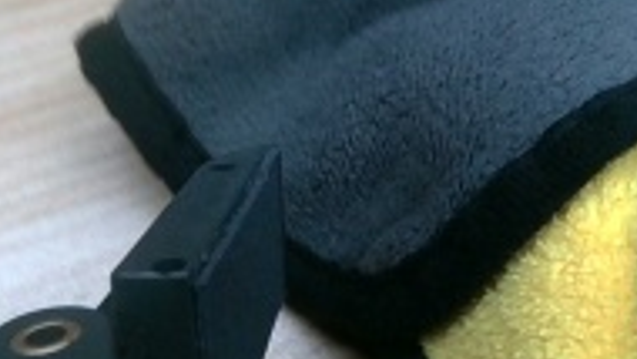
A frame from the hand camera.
How long would a straight line from the spot at (316, 219) to the spot at (249, 347) be?
A: 3 cm
B: 6 cm
A
How long would a straight line from the spot at (300, 179) to the spot at (92, 337) be?
A: 5 cm
B: 3 cm
A
How long would a straight line from the spot at (75, 159) to the spot at (115, 52) be?
A: 13 cm
B: 3 cm
C: 8 cm
D: 4 cm
B
What distance is the spot at (115, 52) from the camera at?
A: 6 cm
B: 14 cm
B
Give the depth of the spot at (92, 337) relative to the camera.
A: 7 cm
B: 10 cm
A
